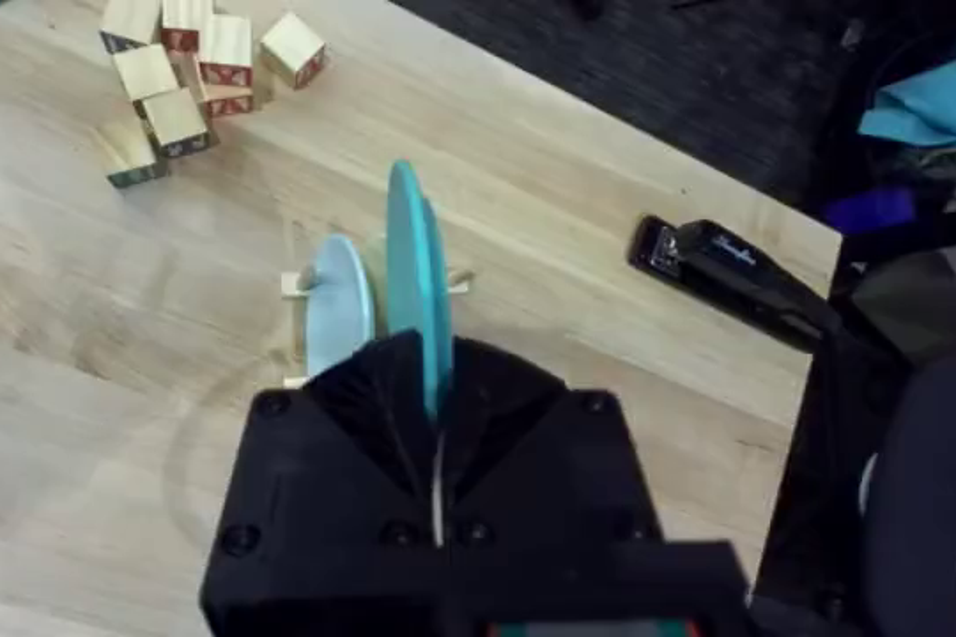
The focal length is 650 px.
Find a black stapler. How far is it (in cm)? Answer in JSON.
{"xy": [693, 255], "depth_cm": 45.9}
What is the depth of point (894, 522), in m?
1.04
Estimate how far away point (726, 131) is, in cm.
172.2
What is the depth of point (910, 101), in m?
1.52
